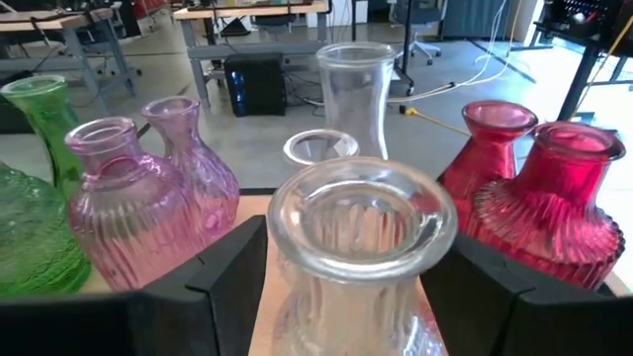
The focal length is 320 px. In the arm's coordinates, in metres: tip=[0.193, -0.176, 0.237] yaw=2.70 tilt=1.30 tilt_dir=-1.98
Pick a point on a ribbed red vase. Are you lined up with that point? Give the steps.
Ribbed red vase: pixel (546, 225)
Spot straight below the gripper: (346, 230)
Offset right in the image ≈ 0.084 m
Offset up in the image ≈ 0.019 m
Image right, in the arm's axes = (cos(yaw), sin(yaw)) = (cos(2.70), sin(2.70)) = (-0.904, 0.427)
Image up, in the arm's axes = (-sin(yaw), cos(yaw)) = (-0.427, -0.904)
Move = offset right × image right + offset up × image up = 0.084 × (-0.904, 0.427) + 0.019 × (-0.427, -0.904) = (-0.084, 0.019) m
Target = tip + move = (0.193, -0.176) + (-0.084, 0.019) = (0.109, -0.157) m
Length of the move = √((-0.084)² + 0.019²) = 0.086 m
Lined up (within 0.02 m)? 0.086 ≥ 0.02, so no
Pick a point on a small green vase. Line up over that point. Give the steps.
Small green vase: pixel (38, 93)
Spot straight below the gripper: (346, 230)
Offset right in the image ≈ -0.195 m
Offset up in the image ≈ 0.125 m
Image right, in the arm's axes = (cos(yaw), sin(yaw)) = (cos(2.70), sin(2.70)) = (-0.904, 0.427)
Image up, in the arm's axes = (-sin(yaw), cos(yaw)) = (-0.427, -0.904)
Move = offset right × image right + offset up × image up = -0.195 × (-0.904, 0.427) + 0.125 × (-0.427, -0.904) = (0.123, -0.196) m
Target = tip + move = (0.193, -0.176) + (0.123, -0.196) = (0.316, -0.372) m
Length of the move = √(0.123² + (-0.196)²) = 0.231 m
Lined up before moving (within 0.02 m)? 0.231 ≥ 0.02, so no
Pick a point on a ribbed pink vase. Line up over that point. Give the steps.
Ribbed pink vase: pixel (135, 209)
Spot straight below the gripper: (346, 230)
Offset right in the image ≈ -0.102 m
Offset up in the image ≈ 0.040 m
Image right, in the arm's axes = (cos(yaw), sin(yaw)) = (cos(2.70), sin(2.70)) = (-0.904, 0.427)
Image up, in the arm's axes = (-sin(yaw), cos(yaw)) = (-0.427, -0.904)
Move = offset right × image right + offset up × image up = -0.102 × (-0.904, 0.427) + 0.040 × (-0.427, -0.904) = (0.075, -0.080) m
Target = tip + move = (0.193, -0.176) + (0.075, -0.080) = (0.268, -0.256) m
Length of the move = √(0.075² + (-0.080)²) = 0.110 m
Lined up before moving (within 0.02 m)? 0.110 ≥ 0.02, so no
